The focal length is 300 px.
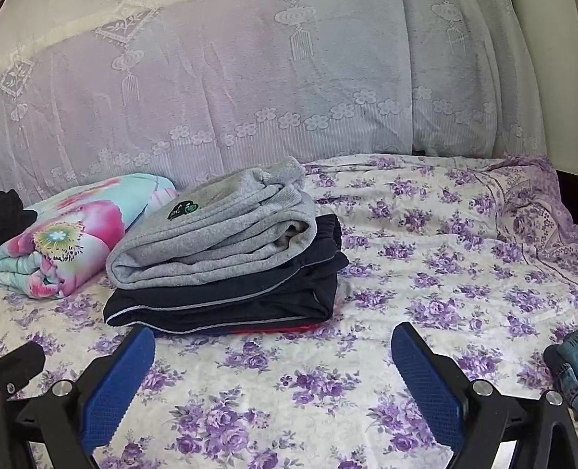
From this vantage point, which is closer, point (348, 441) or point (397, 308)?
point (348, 441)

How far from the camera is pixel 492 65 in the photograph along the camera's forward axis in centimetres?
54.5

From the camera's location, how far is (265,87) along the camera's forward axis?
62.2 centimetres

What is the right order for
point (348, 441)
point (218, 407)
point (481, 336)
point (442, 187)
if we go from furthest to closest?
point (442, 187) > point (481, 336) > point (218, 407) > point (348, 441)

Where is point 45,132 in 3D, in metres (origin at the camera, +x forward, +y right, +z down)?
(0.635, -0.734, -0.322)

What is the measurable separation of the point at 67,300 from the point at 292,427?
369mm

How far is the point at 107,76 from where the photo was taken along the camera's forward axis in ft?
1.992

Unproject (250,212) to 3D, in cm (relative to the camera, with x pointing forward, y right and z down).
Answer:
(29.9, -3.9, -2.2)

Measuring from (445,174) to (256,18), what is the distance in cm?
57.0

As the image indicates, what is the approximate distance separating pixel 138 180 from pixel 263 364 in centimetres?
55.7

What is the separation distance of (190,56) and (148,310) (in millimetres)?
627

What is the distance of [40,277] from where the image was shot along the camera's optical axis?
33.4 cm

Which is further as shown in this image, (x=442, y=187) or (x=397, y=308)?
(x=442, y=187)

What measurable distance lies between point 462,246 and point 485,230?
8.1 centimetres

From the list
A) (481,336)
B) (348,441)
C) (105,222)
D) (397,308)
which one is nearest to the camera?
(348,441)

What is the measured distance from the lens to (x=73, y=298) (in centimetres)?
34.9

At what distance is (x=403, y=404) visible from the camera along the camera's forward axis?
20.1cm

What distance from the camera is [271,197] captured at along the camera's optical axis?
12.49 inches

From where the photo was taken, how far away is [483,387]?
0.212 ft

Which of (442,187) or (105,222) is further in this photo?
(442,187)

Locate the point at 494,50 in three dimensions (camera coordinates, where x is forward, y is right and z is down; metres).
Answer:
(0.534, 0.557, -0.497)

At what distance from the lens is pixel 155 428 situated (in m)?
0.183

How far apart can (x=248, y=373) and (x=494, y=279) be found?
0.396 metres
